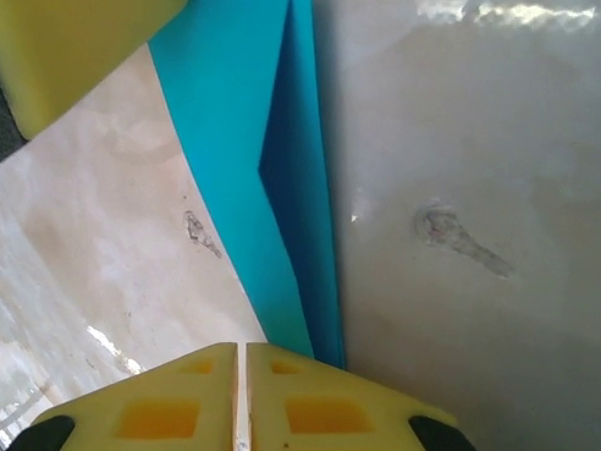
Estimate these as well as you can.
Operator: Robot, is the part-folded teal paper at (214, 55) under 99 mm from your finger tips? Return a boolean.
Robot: true
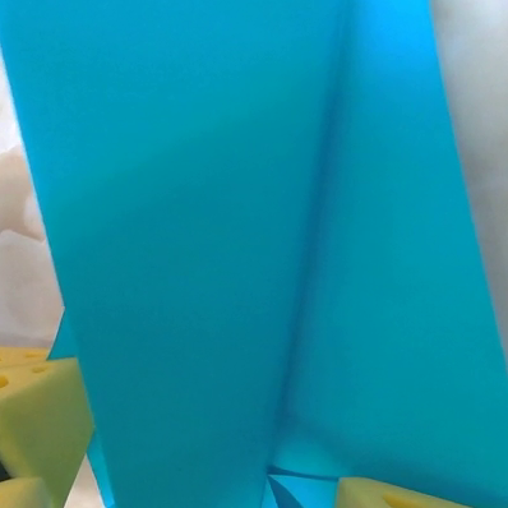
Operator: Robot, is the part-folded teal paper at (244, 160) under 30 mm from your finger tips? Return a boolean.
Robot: false
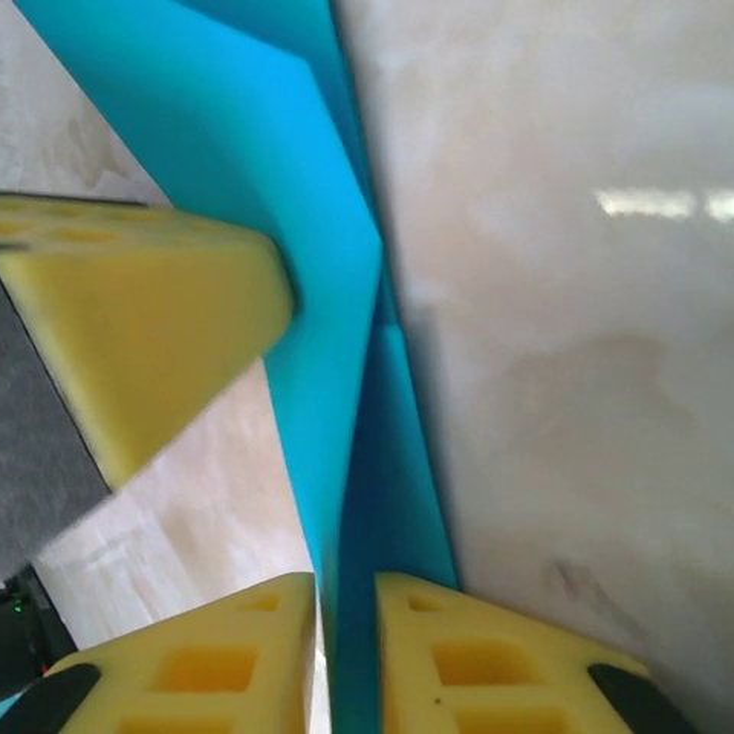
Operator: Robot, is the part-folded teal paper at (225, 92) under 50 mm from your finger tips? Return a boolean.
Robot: false
